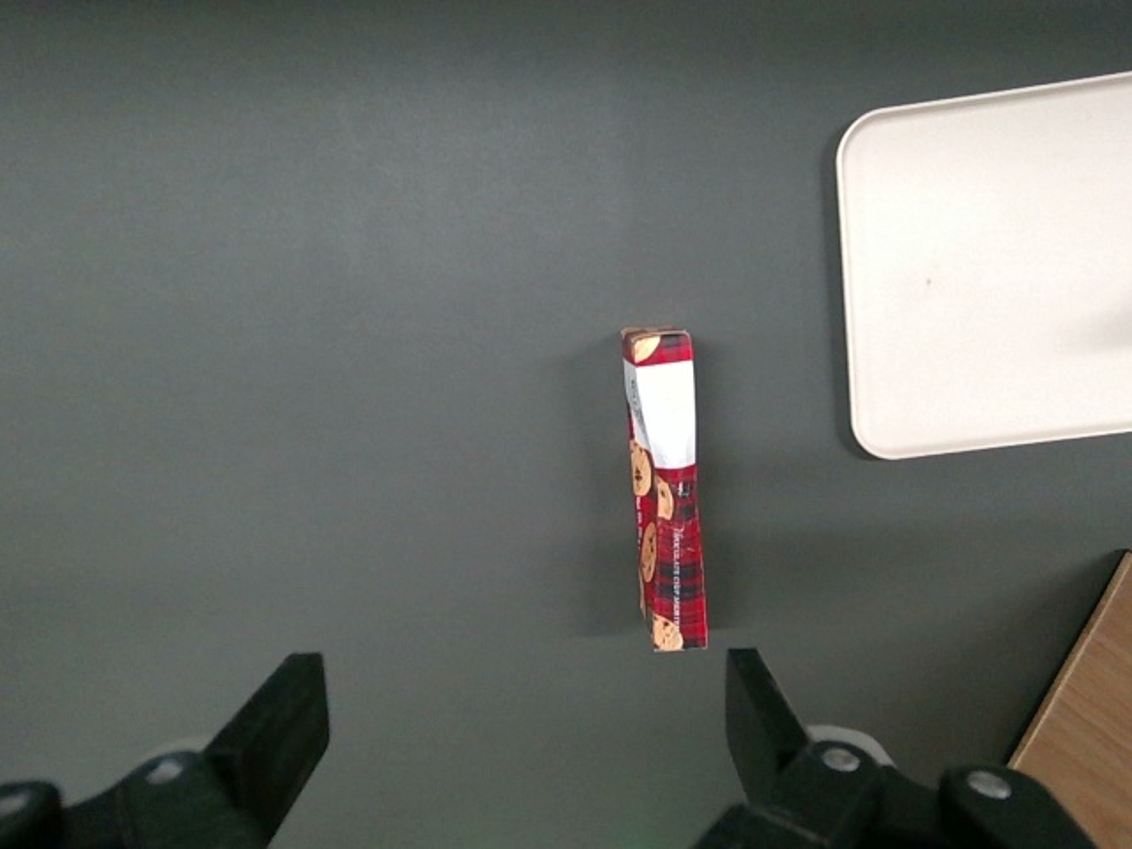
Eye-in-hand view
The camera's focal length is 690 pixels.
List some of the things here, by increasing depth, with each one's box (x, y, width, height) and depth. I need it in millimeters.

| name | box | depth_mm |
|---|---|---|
| red cookie box | [623, 327, 85, 324] | 466 |
| white plastic tray | [837, 73, 295, 385] | 522 |
| brown wooden board | [1010, 552, 122, 297] | 559 |

